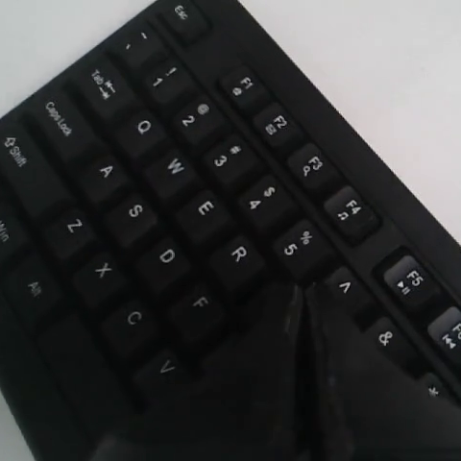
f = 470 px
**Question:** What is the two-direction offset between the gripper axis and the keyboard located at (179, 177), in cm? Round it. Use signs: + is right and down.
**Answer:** [-4, -3]

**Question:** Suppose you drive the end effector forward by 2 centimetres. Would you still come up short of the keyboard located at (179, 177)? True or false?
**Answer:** True.

